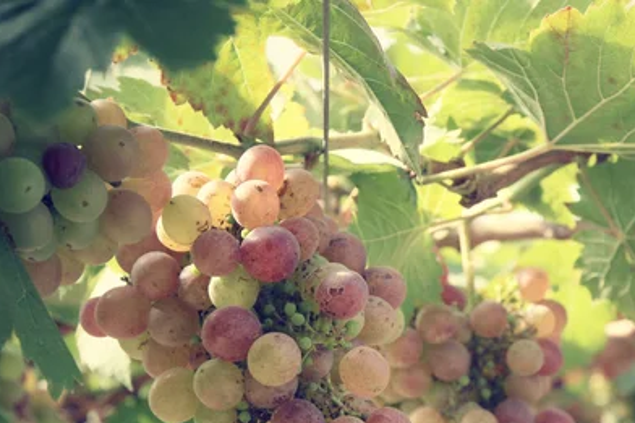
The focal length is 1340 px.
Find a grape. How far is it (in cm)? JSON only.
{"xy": [269, 253], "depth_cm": 44.0}
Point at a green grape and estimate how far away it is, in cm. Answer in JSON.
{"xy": [15, 185], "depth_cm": 42.1}
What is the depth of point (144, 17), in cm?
39.4
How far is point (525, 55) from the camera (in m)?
0.505
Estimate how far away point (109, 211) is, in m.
0.456
